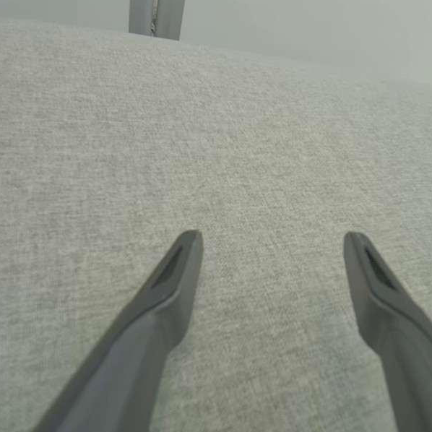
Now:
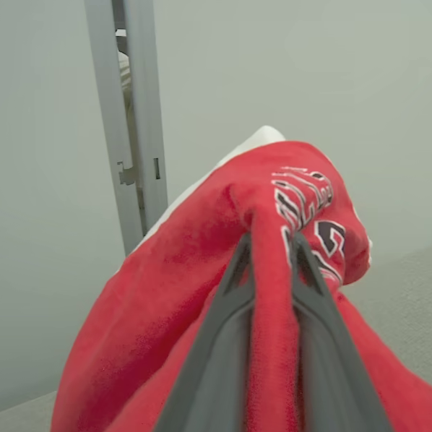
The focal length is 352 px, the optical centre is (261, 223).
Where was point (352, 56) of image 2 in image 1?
out of view
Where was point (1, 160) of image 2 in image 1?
out of view
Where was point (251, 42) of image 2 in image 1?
out of view
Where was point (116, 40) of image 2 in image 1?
out of view
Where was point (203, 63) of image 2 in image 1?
out of view
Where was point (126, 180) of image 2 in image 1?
out of view
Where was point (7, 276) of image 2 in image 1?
out of view
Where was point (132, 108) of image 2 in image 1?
out of view
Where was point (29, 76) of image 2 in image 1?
out of view
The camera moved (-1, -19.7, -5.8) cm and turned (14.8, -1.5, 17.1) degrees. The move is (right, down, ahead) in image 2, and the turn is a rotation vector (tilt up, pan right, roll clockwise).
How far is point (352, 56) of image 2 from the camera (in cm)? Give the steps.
Match in image 1: out of view, so can't triangulate
Estimated depth ≈ 68.2 cm
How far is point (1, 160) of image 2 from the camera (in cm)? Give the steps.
Match in image 1: out of view, so can't triangulate
Estimated depth ≈ 43.6 cm
